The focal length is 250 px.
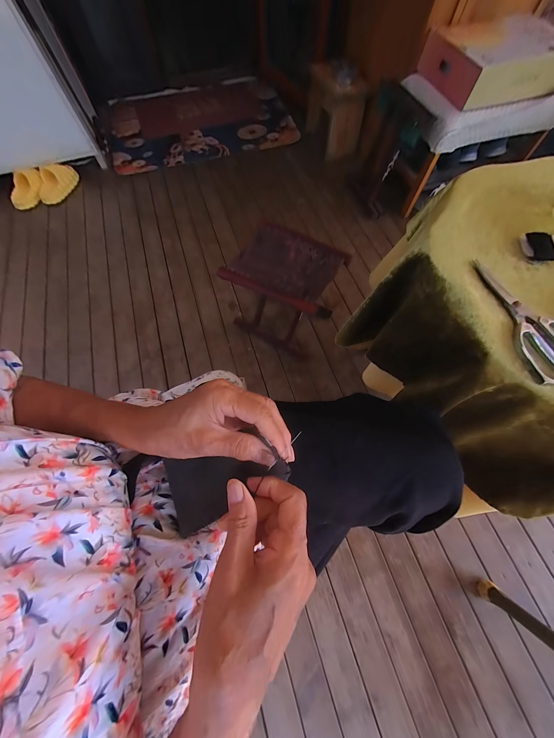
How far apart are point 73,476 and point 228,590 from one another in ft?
0.463

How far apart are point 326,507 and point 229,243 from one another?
1.106 metres

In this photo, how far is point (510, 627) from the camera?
1.986ft

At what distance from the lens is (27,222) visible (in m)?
1.038

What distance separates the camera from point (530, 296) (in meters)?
0.333

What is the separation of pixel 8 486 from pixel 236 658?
0.173 m

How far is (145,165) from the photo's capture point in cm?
109.9

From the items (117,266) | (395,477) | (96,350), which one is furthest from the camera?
(117,266)

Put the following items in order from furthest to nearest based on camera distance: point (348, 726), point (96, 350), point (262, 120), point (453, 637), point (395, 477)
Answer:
point (262, 120), point (96, 350), point (453, 637), point (348, 726), point (395, 477)

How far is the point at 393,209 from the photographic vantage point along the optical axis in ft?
3.942

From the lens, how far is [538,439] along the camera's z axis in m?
0.358

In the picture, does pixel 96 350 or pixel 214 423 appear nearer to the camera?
pixel 214 423

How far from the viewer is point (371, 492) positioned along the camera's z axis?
0.916ft

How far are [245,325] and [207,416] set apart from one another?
29.45 inches

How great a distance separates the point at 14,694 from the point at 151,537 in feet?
0.316

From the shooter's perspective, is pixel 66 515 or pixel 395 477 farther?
pixel 395 477

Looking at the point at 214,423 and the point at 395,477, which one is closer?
the point at 214,423

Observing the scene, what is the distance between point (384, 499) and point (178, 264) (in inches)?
42.53

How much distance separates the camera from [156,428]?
203 mm

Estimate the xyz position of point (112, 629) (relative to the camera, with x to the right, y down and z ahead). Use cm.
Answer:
(-10.9, 17.3, 16.6)

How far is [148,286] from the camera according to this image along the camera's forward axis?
98.4cm

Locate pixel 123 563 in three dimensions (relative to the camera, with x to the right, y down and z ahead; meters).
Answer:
(-0.120, 0.153, 0.197)

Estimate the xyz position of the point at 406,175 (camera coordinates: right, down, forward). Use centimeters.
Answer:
(55.7, -83.2, 107.8)
